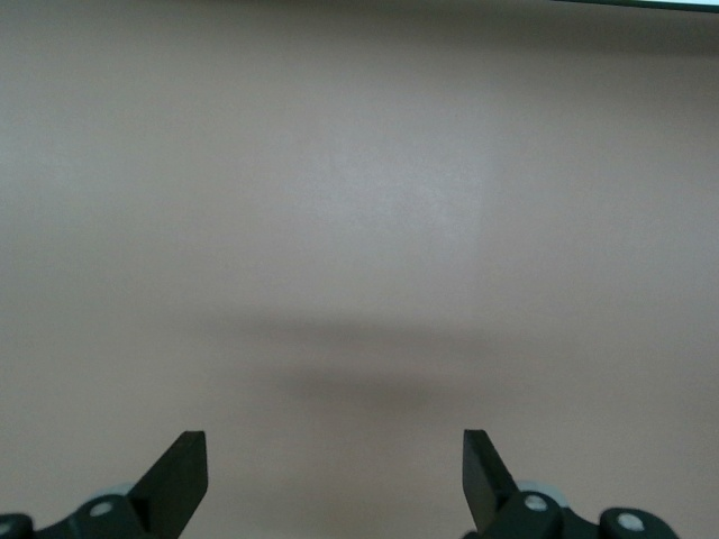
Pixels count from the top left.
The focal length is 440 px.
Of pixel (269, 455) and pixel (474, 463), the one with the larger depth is pixel (269, 455).
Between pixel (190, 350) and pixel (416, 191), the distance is 14.1 inches.
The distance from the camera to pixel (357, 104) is 21.1 inches.
